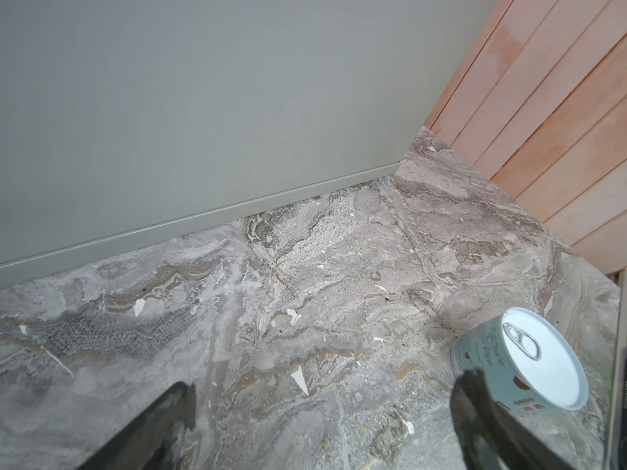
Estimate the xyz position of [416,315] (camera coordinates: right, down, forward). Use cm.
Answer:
(10.7, 7.9, 26.9)

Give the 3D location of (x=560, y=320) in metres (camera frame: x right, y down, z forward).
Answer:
(0.326, 0.105, 0.336)

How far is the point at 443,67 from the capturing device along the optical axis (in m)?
0.300

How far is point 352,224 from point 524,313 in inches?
7.33

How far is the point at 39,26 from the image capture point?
113mm

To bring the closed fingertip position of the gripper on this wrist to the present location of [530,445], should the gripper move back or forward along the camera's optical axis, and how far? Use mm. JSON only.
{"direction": "back", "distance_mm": 32}

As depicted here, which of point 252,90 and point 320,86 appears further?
point 320,86

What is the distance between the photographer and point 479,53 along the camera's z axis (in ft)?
1.834

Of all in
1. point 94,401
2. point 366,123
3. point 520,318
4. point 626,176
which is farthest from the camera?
point 626,176

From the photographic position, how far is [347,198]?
1.163 ft

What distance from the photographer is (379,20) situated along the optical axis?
0.683 ft

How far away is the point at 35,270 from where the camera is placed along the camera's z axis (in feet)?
0.607

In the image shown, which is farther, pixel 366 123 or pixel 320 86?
pixel 366 123

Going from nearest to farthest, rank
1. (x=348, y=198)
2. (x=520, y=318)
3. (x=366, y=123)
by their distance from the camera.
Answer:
1. (x=520, y=318)
2. (x=366, y=123)
3. (x=348, y=198)

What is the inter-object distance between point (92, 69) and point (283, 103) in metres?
0.117

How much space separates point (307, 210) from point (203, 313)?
6.22 inches

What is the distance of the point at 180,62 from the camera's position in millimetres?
151

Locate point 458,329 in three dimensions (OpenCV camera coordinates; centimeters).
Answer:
(15.6, 9.4, 27.6)

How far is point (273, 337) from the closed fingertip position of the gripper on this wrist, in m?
0.128

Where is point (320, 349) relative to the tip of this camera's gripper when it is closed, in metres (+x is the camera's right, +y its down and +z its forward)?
(0.004, 0.037, 0.126)

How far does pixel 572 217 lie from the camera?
51.7 centimetres

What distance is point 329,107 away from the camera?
0.794 feet

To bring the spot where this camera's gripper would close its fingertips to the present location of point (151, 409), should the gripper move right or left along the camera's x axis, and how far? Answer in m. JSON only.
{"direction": "left", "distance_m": 0.049}

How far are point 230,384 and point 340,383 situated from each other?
84 mm

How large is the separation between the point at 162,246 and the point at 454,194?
443 millimetres

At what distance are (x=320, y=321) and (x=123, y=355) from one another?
0.475 ft
